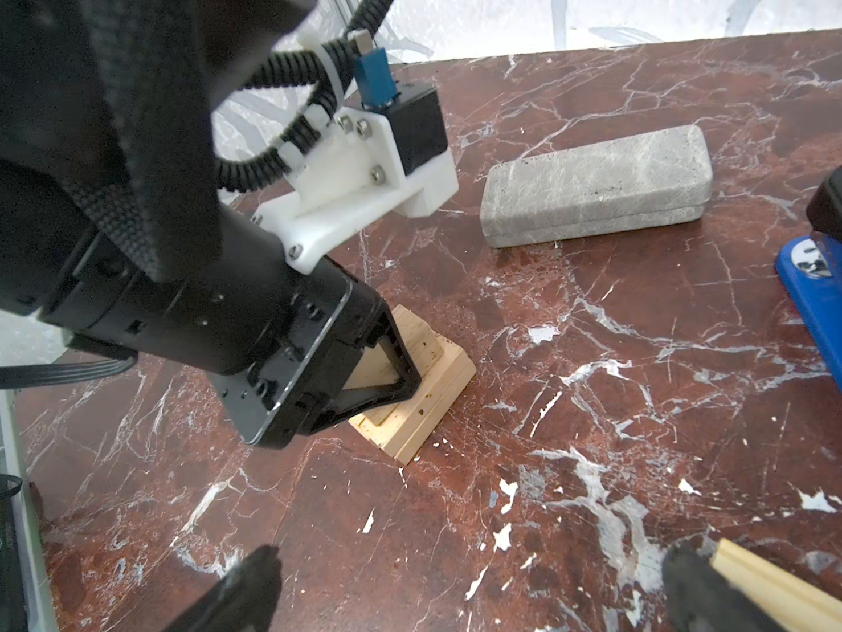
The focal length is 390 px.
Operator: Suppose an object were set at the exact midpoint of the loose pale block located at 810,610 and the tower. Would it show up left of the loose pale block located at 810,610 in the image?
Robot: Yes.
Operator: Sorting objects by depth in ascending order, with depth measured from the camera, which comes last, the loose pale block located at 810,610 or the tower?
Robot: The tower.
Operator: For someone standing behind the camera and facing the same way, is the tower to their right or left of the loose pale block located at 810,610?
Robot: Left.
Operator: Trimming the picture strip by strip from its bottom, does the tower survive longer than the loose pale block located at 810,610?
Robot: Yes.
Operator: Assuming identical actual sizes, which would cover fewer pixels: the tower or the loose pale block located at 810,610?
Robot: The tower.
